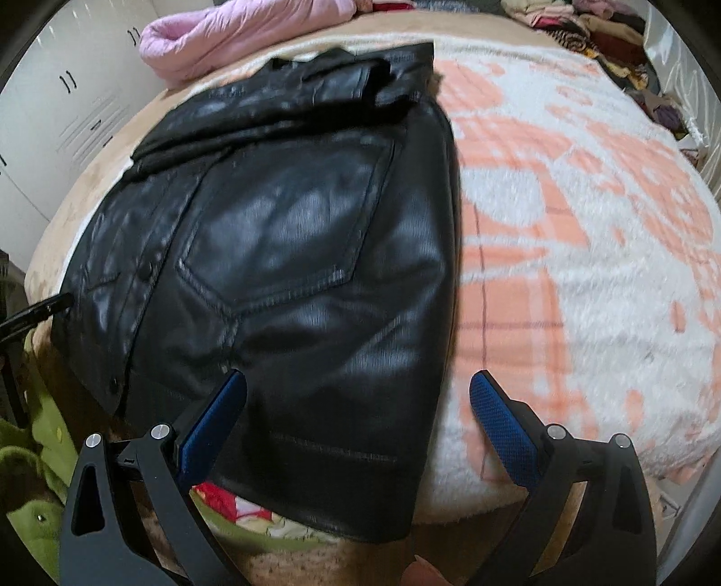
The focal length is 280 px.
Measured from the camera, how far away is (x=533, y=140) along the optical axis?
0.593ft

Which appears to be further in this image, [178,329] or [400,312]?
[178,329]

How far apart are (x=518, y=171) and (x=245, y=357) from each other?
0.221 meters

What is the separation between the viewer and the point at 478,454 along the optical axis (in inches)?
3.95

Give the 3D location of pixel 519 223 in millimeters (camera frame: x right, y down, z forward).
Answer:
(100, -45, 147)

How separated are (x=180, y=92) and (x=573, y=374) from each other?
124.7 centimetres

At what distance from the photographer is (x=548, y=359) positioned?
4.43 inches

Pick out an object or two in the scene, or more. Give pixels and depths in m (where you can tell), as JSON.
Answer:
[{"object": "pink garment", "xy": [235, 32]}, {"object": "white-and-pink fleece blanket", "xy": [586, 225], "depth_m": 0.137}, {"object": "black leather jacket", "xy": [293, 252], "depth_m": 0.157}]

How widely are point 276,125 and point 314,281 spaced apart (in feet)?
0.636

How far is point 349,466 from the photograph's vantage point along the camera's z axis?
10.3 cm

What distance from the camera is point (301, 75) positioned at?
254 millimetres

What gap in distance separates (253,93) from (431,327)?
34.8 centimetres

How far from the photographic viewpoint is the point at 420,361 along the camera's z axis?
0.113 m

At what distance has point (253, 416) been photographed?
0.390 ft

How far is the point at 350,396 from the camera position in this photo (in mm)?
113

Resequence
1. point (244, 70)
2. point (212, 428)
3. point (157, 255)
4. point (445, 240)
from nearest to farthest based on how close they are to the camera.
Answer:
point (212, 428)
point (445, 240)
point (157, 255)
point (244, 70)

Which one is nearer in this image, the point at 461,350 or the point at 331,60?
the point at 461,350

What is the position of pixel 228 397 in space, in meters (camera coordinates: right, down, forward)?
(-0.051, 0.040, 0.094)
